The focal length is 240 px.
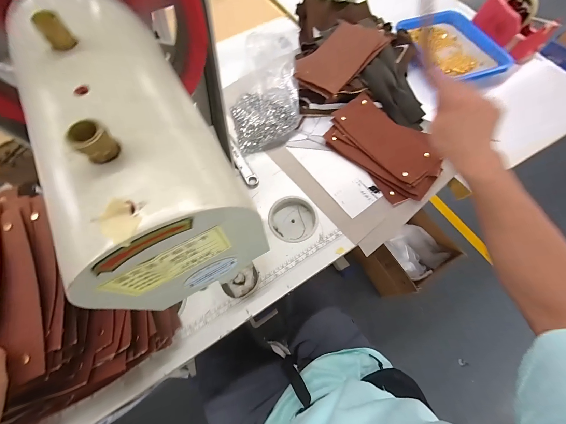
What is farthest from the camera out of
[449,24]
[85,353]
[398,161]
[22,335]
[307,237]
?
[449,24]

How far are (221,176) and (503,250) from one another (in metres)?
0.38

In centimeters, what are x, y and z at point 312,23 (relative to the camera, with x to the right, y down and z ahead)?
(8.4, -53.5, 67.5)

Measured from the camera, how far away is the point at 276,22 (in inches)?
29.21

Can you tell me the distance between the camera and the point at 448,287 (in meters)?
1.00

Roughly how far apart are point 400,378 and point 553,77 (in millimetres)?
849

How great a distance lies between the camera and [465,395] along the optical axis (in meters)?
0.97

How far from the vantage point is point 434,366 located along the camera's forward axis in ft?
3.50

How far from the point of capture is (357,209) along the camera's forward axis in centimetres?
52.1

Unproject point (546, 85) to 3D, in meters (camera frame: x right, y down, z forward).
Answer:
(0.708, -0.340, 0.640)

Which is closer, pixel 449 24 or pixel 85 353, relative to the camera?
pixel 85 353

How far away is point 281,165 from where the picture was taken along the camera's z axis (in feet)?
1.86

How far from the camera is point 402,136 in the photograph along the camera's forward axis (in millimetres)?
563

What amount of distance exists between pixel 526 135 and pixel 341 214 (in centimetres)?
67.5

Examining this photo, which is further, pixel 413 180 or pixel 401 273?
pixel 401 273

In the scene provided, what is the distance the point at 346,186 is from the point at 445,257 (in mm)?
665

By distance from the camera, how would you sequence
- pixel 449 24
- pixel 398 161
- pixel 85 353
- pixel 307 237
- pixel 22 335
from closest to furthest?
pixel 22 335, pixel 85 353, pixel 307 237, pixel 398 161, pixel 449 24

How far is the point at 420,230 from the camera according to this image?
981 mm

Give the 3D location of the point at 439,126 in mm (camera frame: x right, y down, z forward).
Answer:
(235, -129, 359)

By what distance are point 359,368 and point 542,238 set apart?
377 millimetres

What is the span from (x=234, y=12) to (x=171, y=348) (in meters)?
0.98

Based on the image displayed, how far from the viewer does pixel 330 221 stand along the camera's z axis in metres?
0.52
